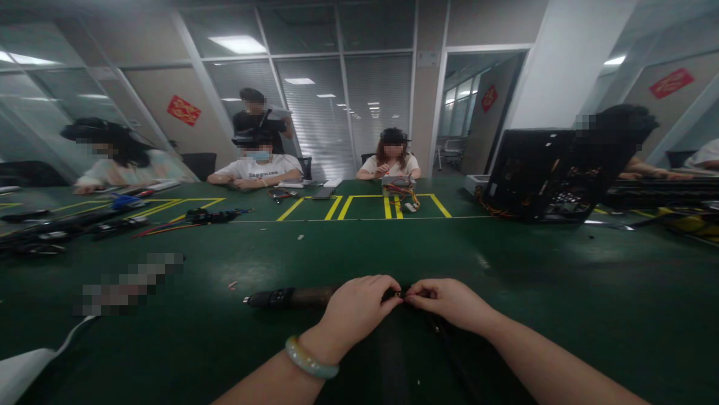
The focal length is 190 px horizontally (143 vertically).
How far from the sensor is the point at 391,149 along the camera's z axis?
1.255m

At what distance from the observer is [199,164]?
1771mm

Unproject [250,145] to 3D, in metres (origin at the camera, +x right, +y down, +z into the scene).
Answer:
(-0.712, -0.503, 1.329)

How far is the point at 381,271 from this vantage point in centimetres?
40.2

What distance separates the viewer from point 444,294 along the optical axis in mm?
280

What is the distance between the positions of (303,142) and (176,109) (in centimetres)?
195.3

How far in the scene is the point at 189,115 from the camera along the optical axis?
3031mm

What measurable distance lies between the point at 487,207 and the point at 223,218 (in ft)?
3.221

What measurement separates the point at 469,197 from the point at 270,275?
784 millimetres

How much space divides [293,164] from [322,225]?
0.857 meters

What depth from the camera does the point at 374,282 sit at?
294 mm

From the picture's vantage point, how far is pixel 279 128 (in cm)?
217.0

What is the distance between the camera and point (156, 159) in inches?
58.50

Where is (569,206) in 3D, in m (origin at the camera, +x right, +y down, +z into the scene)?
(0.652, 0.015, 0.519)

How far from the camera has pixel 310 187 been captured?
3.539 ft

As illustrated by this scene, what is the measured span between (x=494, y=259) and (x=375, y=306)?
32.3 centimetres

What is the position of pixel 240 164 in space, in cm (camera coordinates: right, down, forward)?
(-80.6, -34.4, 137.8)
